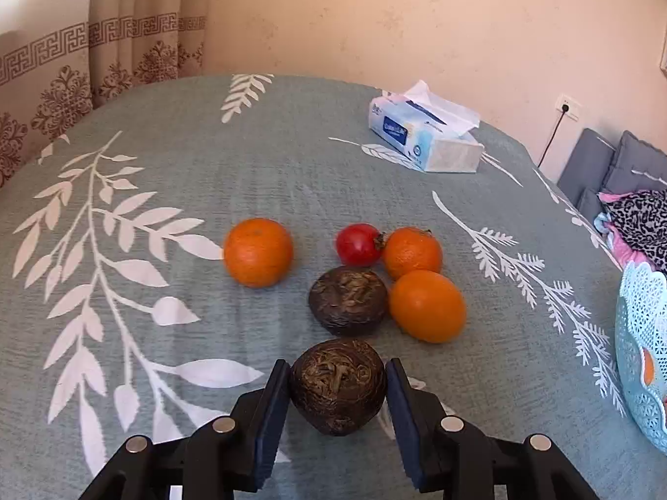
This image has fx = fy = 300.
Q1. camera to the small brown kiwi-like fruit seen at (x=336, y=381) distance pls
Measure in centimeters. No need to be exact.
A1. 11 cm

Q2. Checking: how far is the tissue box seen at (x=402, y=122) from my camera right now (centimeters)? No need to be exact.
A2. 29 cm

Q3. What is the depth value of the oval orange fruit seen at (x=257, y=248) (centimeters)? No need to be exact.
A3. 15 cm

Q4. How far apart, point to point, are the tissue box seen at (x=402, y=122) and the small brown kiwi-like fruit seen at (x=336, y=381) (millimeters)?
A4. 297 mm

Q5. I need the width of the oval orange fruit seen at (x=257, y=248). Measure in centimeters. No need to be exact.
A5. 4 cm

